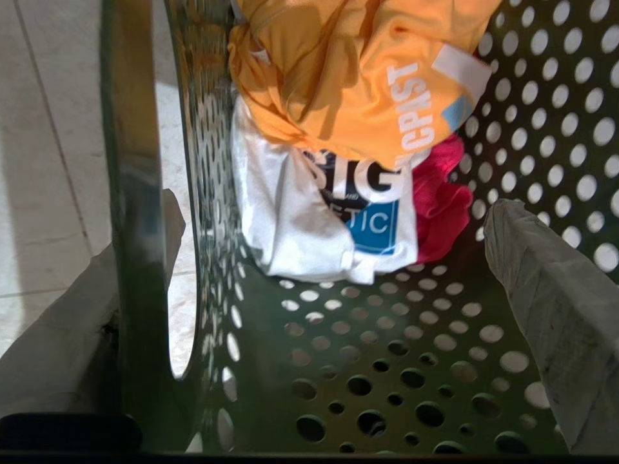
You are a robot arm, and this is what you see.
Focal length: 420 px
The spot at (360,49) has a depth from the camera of 27.0 cm.
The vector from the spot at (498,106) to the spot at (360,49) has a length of 14.0 cm.
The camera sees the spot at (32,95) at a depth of 38.2 cm.
